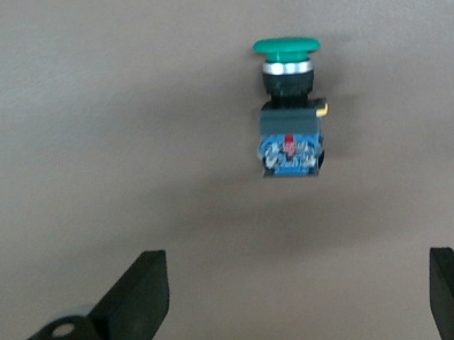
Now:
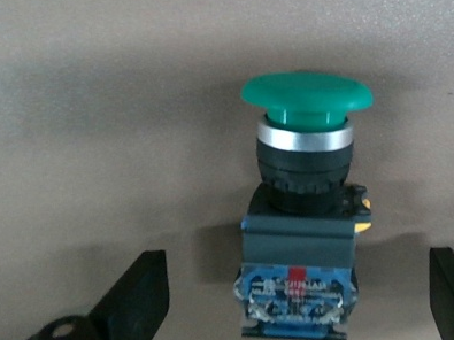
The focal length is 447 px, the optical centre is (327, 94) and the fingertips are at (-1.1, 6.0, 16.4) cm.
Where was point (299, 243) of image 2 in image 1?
[289, 123]
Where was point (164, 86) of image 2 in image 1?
[209, 52]
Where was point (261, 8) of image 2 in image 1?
[259, 4]
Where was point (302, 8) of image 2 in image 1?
[282, 2]
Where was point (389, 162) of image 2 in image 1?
[337, 83]
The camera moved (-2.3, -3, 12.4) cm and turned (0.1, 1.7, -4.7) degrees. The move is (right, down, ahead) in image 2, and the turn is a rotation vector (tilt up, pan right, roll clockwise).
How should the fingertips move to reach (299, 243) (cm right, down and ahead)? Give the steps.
Match in image 1: (289, 123)
Lens distortion: small
Without the rotation = (289, 123) rotated by (-0.1, -1.7, 4.7) degrees = (273, 120)
Shift in y = 120 − 243 = -123 px
Pixels from centre = 120 − 94 = 26 px
Depth = (focal length × move down − pixels from centre × move ahead) / shift = (447 × (-3) − 26 × 12.4) / (-123) = (-1341 − 322.4) / (-123) = -1663.4 / (-123) = 13.5 cm
Right of the camera = (x − centre x) × depth / focal length = (299 − 327) × 13.5 / 447 = -0.8 cm
Down from the camera = (y − centre y) × depth / focal length = (243 − 94) × 13.5 / 447 = 4.5 cm
Offset = (right, down, depth) − fingertips = (-0.8, 4.5, 13.5) − (-1.1, 6.0, 16.4) = (0.3, -1.5, -2.9) cm
Would the fingertips close on that exact spot? maybe
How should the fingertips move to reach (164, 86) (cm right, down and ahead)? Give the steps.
Match in image 1: (209, 52)
Lens distortion: small
Without the rotation = (209, 52) rotated by (-0.1, -1.7, 4.7) degrees = (199, 42)
Shift in y = 42 − 86 = -44 px
Pixels from centre = 42 − 94 = -52 px
Depth = (focal length × move down − pixels from centre × move ahead) / shift = (447 × (-3) − (-52) × 12.4) / (-44) = (-1341 − (-644.8)) / (-44) = -696.2 / (-44) = 15.8 cm
Right of the camera = (x − centre x) × depth / focal length = (164 − 327) × 15.8 / 447 = -5.8 cm
Down from the camera = (y − centre y) × depth / focal length = (86 − 94) × 15.8 / 447 = -0.3 cm
Offset = (right, down, depth) − fingertips = (-5.8, -0.3, 15.8) − (-1.1, 6.0, 16.4) = (-4.7, -6.3, -0.6) cm
Would the fingertips close on that exact spot? no
